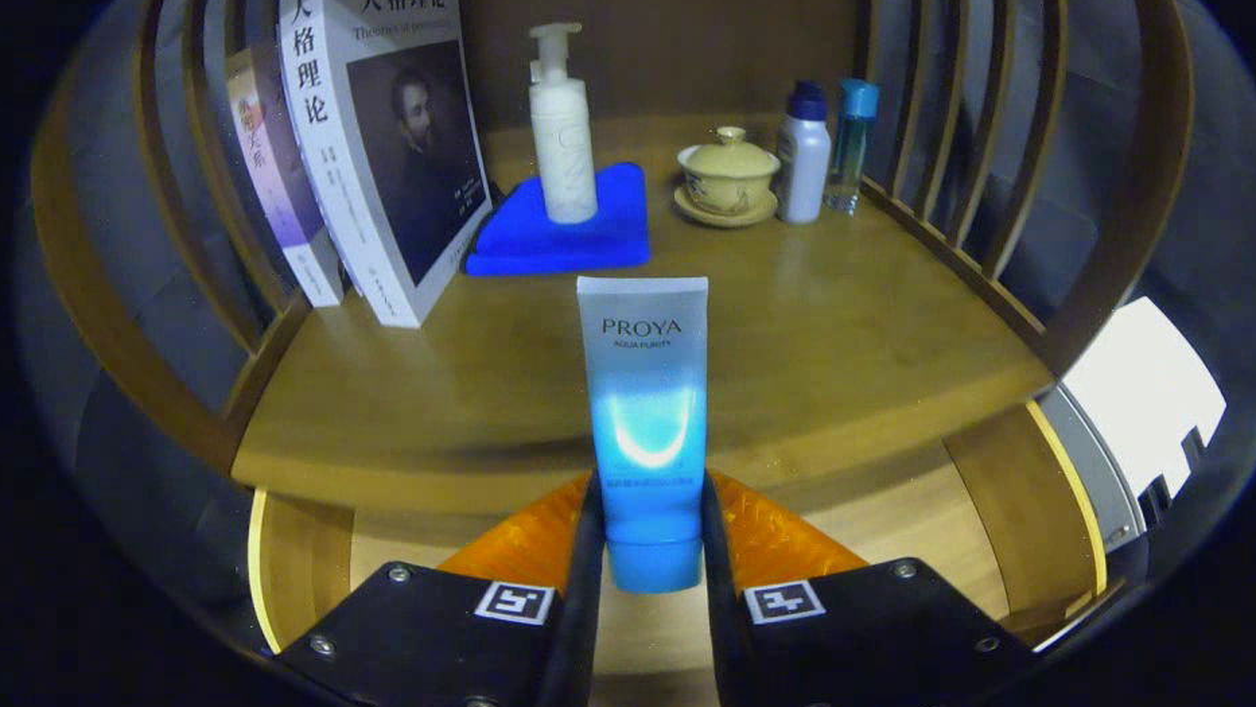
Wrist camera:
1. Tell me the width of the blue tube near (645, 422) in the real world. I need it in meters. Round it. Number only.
0.03
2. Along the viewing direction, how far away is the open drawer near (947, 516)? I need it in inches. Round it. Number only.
9
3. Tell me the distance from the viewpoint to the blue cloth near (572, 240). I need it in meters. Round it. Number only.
0.32
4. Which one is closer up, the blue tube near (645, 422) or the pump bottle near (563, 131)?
blue tube
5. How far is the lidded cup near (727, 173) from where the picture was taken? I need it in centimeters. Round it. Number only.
32
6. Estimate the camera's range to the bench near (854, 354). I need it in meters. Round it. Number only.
0.24
